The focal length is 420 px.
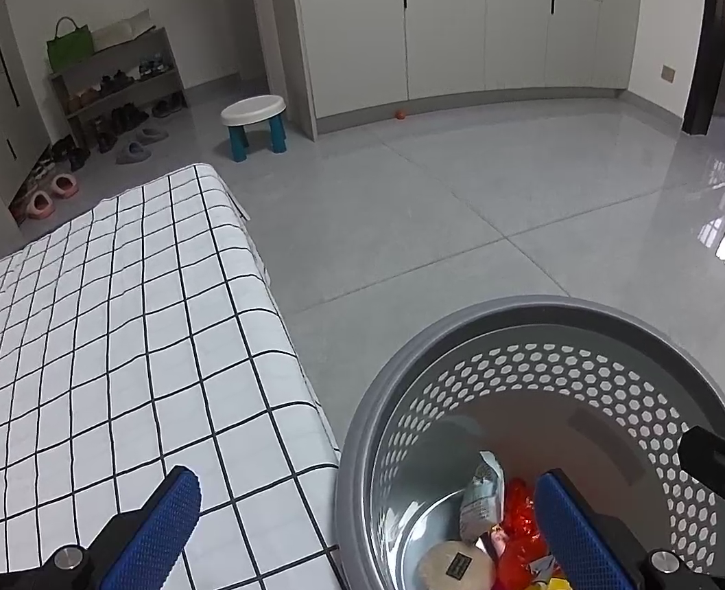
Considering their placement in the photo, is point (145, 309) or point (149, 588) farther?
point (145, 309)

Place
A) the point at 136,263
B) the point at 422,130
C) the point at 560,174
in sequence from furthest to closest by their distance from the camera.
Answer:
the point at 422,130
the point at 560,174
the point at 136,263

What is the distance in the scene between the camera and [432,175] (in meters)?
1.353

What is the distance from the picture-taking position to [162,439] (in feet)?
0.782

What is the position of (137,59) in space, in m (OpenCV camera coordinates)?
(-1.445, -1.594, 2.156)

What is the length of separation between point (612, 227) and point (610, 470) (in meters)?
1.039

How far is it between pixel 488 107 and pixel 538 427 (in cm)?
188.9

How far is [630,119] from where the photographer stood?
187.0cm

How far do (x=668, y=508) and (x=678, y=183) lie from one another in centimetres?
168.8

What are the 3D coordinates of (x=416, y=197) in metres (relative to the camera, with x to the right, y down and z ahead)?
(0.163, -0.300, 1.258)

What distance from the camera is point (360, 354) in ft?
2.786

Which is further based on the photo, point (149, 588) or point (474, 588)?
point (474, 588)

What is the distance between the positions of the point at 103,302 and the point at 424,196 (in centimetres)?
105.6

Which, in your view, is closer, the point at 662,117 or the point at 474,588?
the point at 474,588

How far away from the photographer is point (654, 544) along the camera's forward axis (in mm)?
225

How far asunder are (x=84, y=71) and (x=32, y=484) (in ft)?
9.511

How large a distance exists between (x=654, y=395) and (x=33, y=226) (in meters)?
2.249

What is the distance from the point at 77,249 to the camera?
1.395 ft

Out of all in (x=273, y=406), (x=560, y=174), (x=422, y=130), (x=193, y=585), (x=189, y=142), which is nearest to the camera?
(x=193, y=585)

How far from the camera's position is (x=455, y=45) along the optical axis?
1.580 m

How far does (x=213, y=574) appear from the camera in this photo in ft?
0.573

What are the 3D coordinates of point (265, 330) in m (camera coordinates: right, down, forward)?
(-0.071, 0.025, 0.299)

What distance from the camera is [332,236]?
1151 mm
